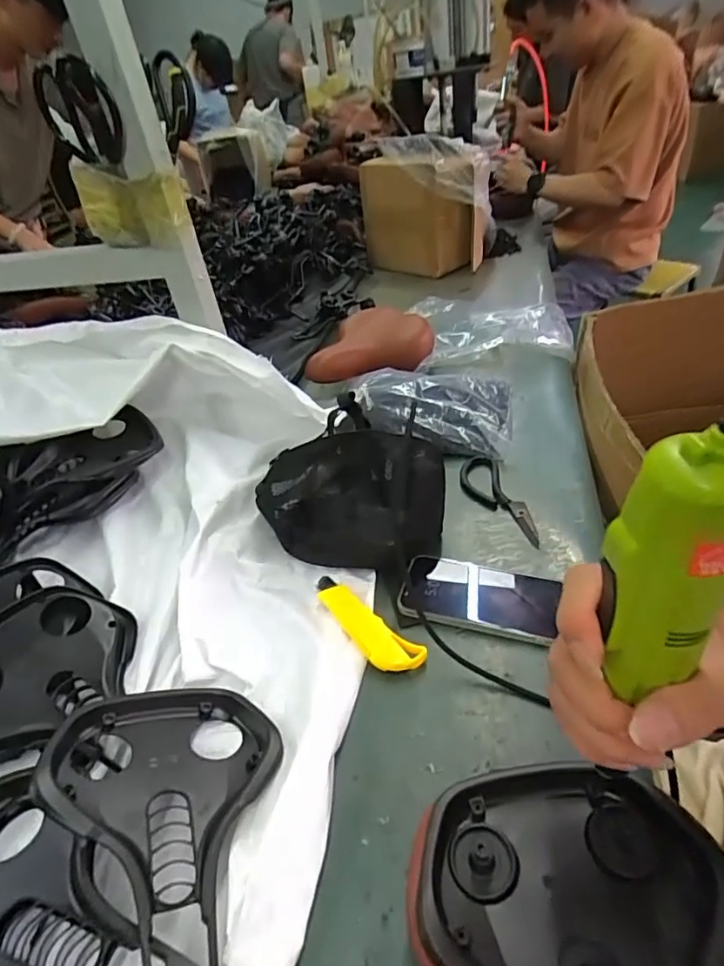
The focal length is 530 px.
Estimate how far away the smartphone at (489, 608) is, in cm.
55.2
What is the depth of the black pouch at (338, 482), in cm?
61.0
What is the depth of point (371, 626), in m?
0.533
